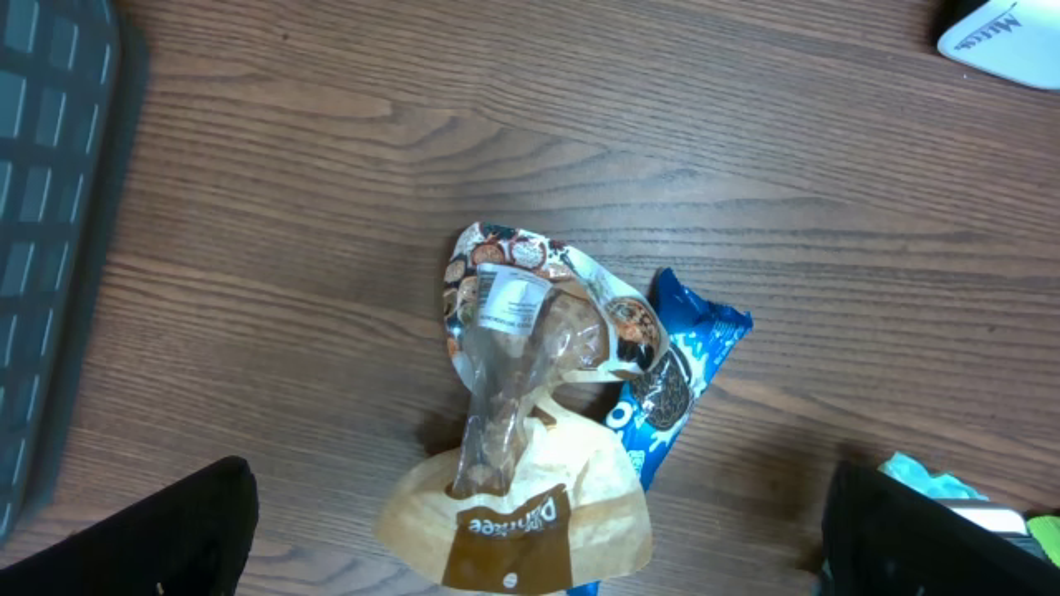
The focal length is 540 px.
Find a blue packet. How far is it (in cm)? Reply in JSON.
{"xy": [708, 325], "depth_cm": 29.9}
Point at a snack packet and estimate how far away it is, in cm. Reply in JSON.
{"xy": [514, 519], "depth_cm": 29.1}
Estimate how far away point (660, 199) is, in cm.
32.4
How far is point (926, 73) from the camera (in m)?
0.32
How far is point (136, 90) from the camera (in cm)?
31.4
